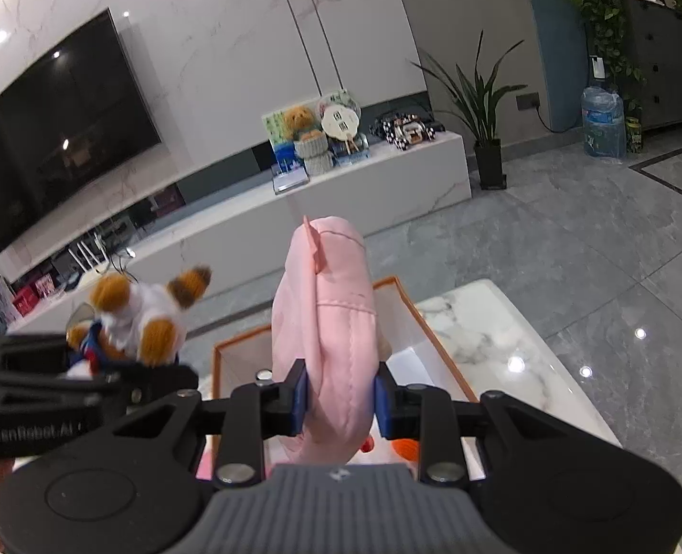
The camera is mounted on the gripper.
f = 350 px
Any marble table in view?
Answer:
yes
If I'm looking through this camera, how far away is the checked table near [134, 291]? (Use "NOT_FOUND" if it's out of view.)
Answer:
NOT_FOUND
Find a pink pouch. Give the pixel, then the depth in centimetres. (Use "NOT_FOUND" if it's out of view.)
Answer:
[327, 326], 13.0 centimeters
